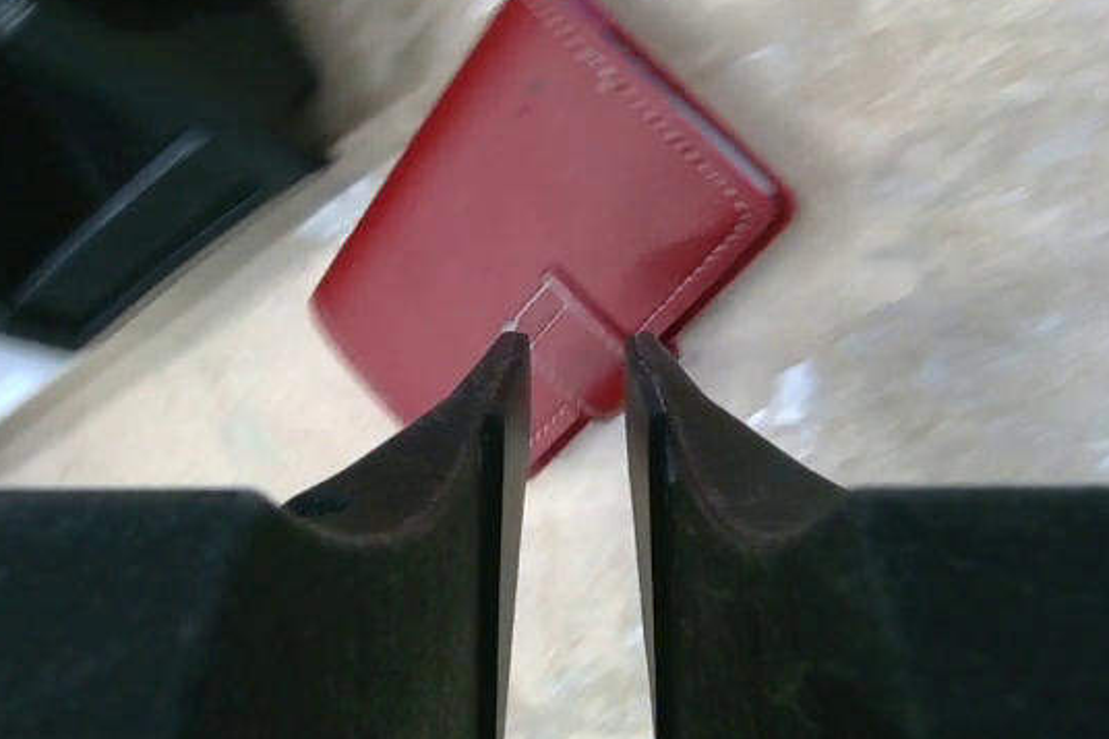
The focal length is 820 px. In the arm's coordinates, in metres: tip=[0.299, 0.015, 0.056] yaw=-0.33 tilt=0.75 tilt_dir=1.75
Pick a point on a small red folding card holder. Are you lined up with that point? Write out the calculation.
Small red folding card holder: at (565, 203)
Where the gripper would land if lowered vertically: (624, 311)
Error right in the image ≈ -0.013 m
Error up in the image ≈ 0.022 m
Image right, in the arm's axes = (cos(yaw), sin(yaw)) = (cos(-0.33), sin(-0.33)) = (0.946, -0.324)
Image up, in the arm's axes = (-sin(yaw), cos(yaw)) = (0.324, 0.946)
Move = error right × image right + error up × image up = -0.013 × (0.946, -0.324) + 0.022 × (0.324, 0.946) = (-0.005, 0.025) m
Goal = tip + move = (0.299, 0.015) + (-0.005, 0.025) = (0.294, 0.040) m
Length of the move = √((-0.005)² + 0.025²) = 0.025 m
Lined up (within 0.02 m)? 0.025 ≥ 0.02, so no
